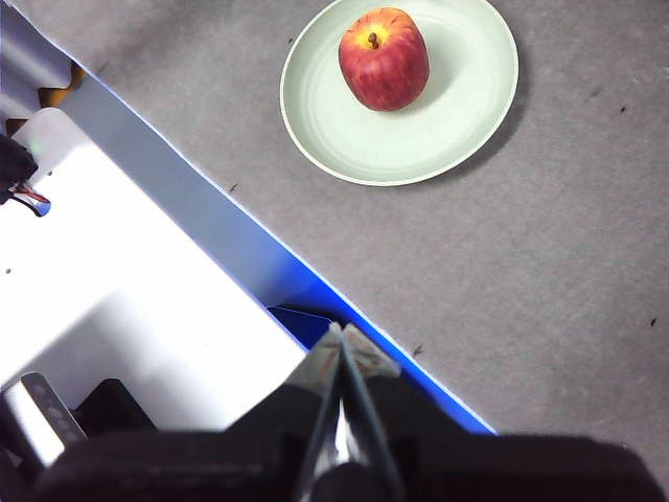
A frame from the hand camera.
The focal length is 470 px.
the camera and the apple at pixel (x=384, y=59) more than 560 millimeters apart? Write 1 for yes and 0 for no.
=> 0
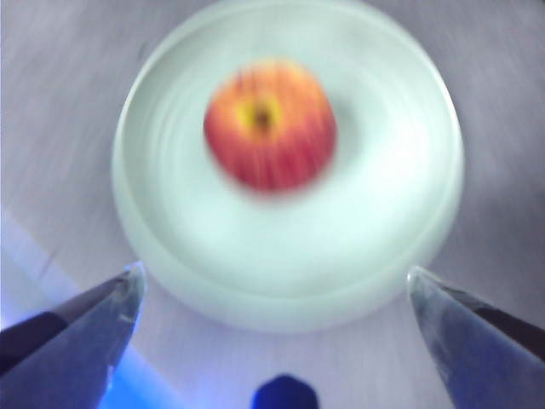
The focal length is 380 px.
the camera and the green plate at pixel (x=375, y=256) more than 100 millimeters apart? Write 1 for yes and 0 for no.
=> 1
